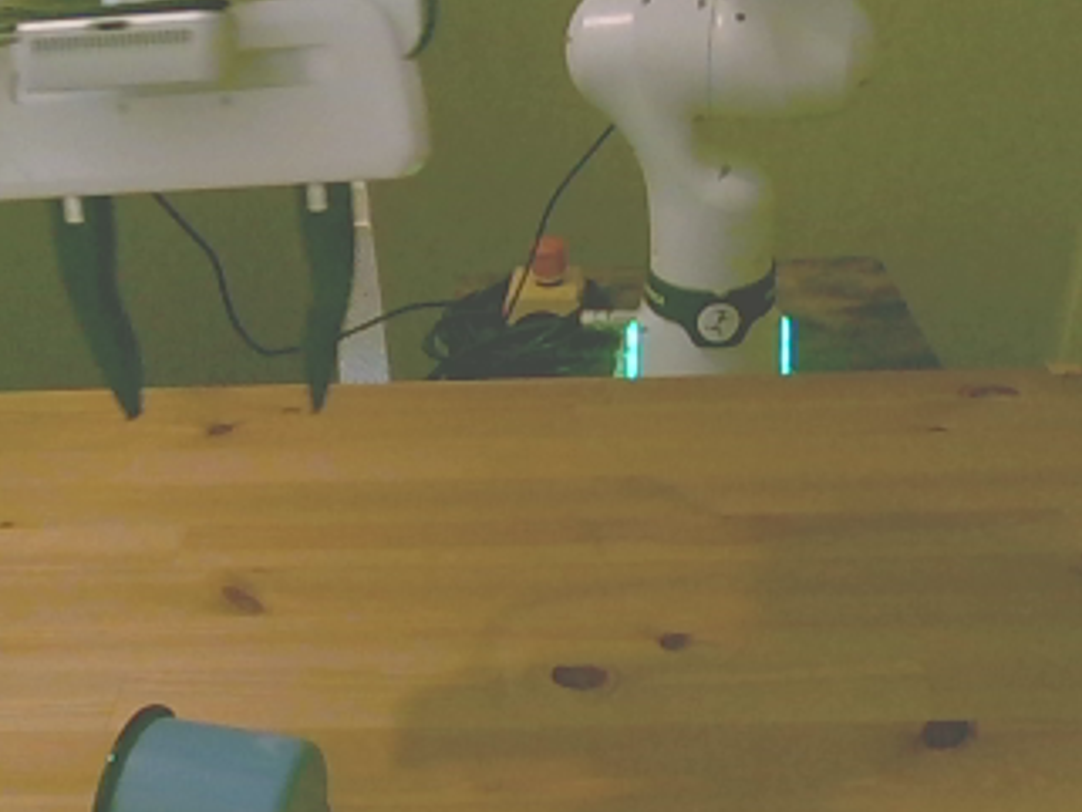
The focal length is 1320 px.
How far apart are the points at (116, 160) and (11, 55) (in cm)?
6.1
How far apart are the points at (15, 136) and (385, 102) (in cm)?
16.2
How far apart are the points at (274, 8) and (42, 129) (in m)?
0.115
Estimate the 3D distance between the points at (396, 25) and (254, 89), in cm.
6.4
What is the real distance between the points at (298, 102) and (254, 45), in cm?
2.9
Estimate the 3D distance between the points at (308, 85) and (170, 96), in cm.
5.9
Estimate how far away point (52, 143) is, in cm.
55.9
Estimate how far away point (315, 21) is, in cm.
53.0
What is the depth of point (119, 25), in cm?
53.1
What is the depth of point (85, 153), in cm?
55.8
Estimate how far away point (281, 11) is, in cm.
53.1
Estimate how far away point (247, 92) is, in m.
0.542
